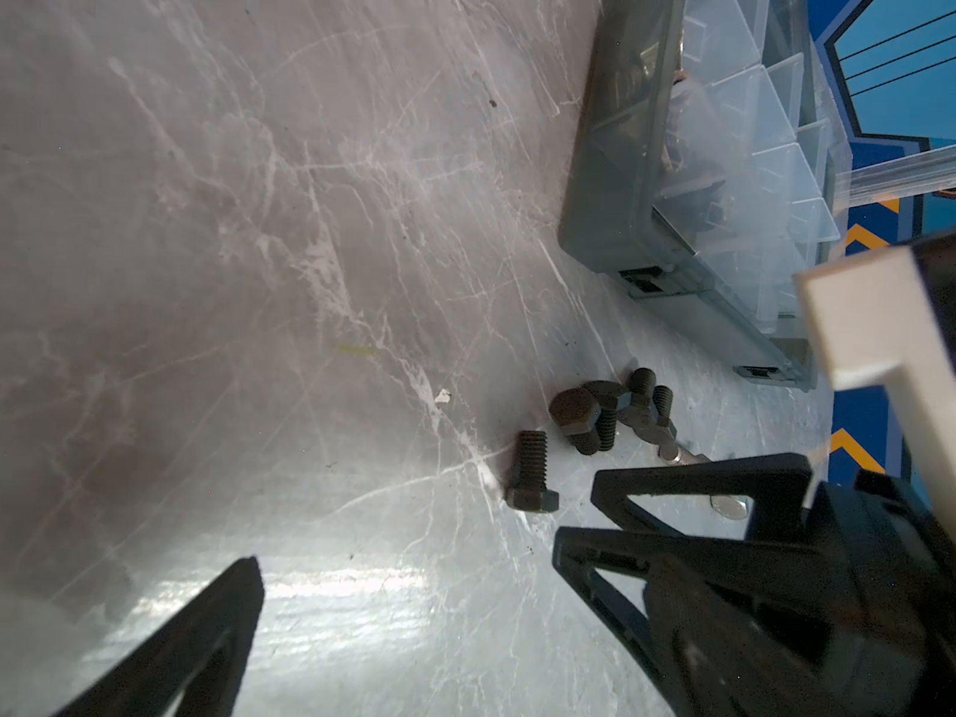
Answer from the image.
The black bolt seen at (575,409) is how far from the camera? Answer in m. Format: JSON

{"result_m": 0.201}

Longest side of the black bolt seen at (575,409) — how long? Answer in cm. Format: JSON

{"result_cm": 3.3}

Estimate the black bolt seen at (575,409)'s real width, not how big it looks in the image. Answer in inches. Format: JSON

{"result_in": 0.8}

